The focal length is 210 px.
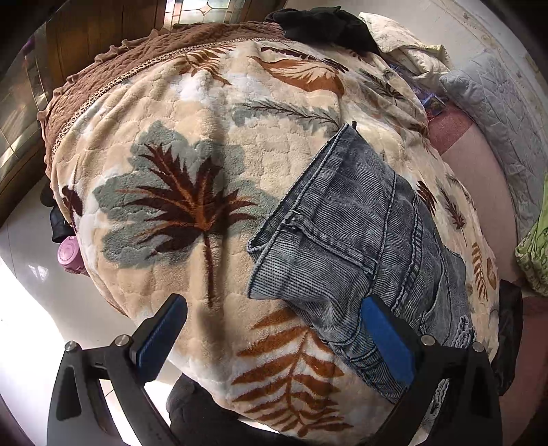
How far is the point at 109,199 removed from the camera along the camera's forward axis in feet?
0.414

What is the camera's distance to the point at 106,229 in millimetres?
123

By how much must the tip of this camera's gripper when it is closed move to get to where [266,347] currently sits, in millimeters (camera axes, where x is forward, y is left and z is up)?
(0, 4, -42)

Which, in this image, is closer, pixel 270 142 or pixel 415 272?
pixel 415 272

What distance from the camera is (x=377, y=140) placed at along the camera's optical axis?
254mm

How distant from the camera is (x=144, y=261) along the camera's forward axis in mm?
124

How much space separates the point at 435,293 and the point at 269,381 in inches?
5.99

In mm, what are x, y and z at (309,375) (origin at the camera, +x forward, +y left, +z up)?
(132, -27, -104)

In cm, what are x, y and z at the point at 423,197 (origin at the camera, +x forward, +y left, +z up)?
(27.5, -24.4, 6.3)

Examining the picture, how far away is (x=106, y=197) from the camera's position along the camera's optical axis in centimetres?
12.6

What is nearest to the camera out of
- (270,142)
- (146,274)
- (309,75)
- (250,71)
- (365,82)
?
(146,274)

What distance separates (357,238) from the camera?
0.124 meters

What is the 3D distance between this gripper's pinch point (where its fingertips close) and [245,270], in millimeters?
24

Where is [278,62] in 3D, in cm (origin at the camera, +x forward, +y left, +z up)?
(25.9, -0.9, 28.6)

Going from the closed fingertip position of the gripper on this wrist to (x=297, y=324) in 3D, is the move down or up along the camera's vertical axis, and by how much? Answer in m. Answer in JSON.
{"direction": "down", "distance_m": 0.028}

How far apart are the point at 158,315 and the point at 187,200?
0.263ft

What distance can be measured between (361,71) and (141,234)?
58.3 cm

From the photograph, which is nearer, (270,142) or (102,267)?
(102,267)

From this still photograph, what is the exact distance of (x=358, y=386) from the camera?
139 mm

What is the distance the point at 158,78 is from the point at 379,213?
26.5cm

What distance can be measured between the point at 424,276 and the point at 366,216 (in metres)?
0.066

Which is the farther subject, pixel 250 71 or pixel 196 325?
pixel 250 71

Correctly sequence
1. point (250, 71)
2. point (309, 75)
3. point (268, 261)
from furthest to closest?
point (309, 75)
point (250, 71)
point (268, 261)

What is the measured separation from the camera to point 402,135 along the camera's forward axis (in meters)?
0.307

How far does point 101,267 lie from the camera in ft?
0.406

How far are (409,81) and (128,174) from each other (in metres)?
0.722

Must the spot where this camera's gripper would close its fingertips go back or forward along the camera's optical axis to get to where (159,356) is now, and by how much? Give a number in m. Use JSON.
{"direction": "back", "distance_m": 0.060}
